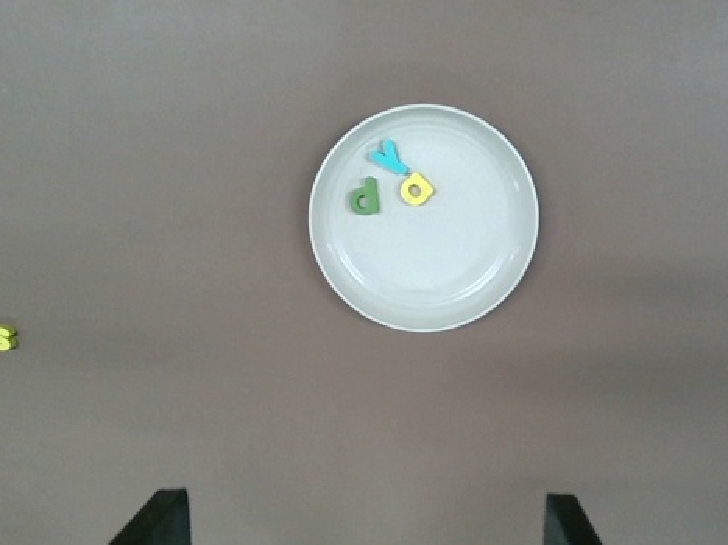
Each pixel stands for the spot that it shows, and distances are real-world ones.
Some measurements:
Based on this photo, what's the distance between point (226, 467) and point (385, 486)? Tell me briefly.
About 6.5 in.
Is a beige plate in the frame? Write 1 for yes and 0 for no.
1
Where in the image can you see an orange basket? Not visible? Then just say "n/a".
n/a
